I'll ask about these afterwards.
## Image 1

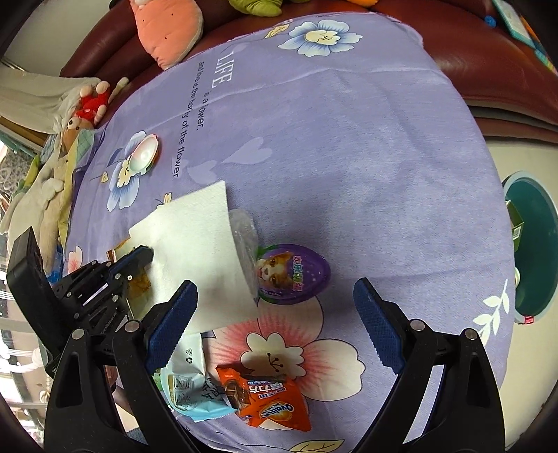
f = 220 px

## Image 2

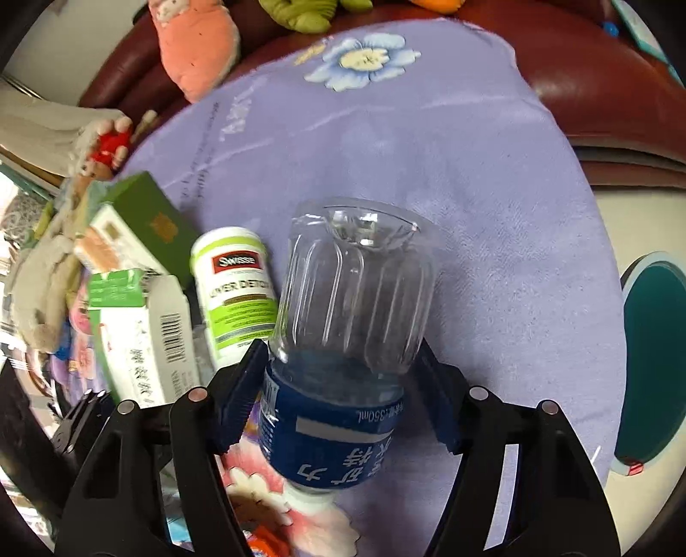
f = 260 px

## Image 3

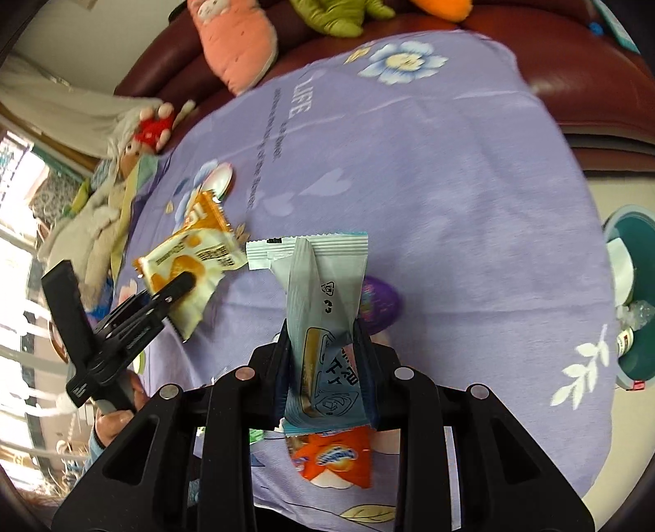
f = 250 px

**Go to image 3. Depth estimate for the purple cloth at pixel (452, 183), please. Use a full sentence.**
The camera sees the purple cloth at pixel (452, 183) at a depth of 20.4cm.

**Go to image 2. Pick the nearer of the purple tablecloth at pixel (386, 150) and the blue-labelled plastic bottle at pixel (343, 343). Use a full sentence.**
Between the purple tablecloth at pixel (386, 150) and the blue-labelled plastic bottle at pixel (343, 343), the one that comes first in depth is the blue-labelled plastic bottle.

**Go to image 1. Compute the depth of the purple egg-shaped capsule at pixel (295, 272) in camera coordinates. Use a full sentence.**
From where the picture was taken, the purple egg-shaped capsule at pixel (295, 272) is about 16.3cm away.

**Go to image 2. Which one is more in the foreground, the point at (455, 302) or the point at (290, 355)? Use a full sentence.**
In the depth comparison of the point at (455, 302) and the point at (290, 355), the closer one is the point at (290, 355).

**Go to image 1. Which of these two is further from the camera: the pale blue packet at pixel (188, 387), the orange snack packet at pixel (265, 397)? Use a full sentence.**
Of the pale blue packet at pixel (188, 387) and the orange snack packet at pixel (265, 397), the one sitting further away is the pale blue packet.

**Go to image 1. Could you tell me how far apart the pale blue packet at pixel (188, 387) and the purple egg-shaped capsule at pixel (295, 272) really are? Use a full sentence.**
distance from the pale blue packet at pixel (188, 387) to the purple egg-shaped capsule at pixel (295, 272) is roughly 17.5cm

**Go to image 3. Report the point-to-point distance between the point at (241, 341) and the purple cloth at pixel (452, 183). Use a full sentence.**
The 3D distance between the point at (241, 341) and the purple cloth at pixel (452, 183) comes to 26.7cm.

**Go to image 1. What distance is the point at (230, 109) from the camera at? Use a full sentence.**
The range from the camera to the point at (230, 109) is 26.2cm.

